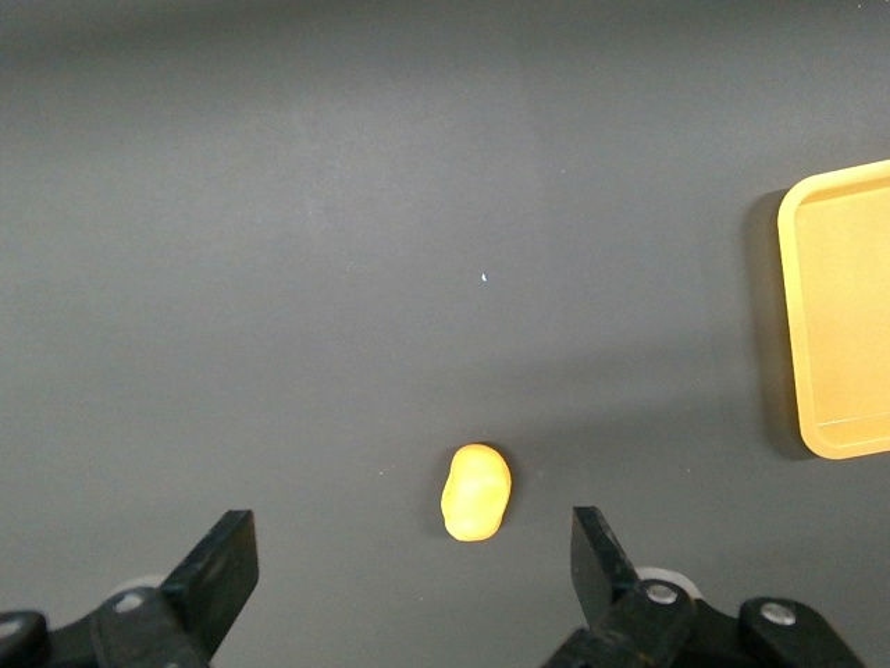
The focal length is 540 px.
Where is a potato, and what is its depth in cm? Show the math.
Position in the image: (474, 491)
Edge pixels: (462, 542), (490, 445)
Span in the image = √((490 - 462)² + (542 - 445)²) = 101 px
Real span ≈ 9.2 cm
Distance from the camera = focal length × real span / span in the image = 540 × 9.2 / 101 = 49.2 cm
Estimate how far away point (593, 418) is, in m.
0.53
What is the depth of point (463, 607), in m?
0.56
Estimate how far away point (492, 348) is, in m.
0.52
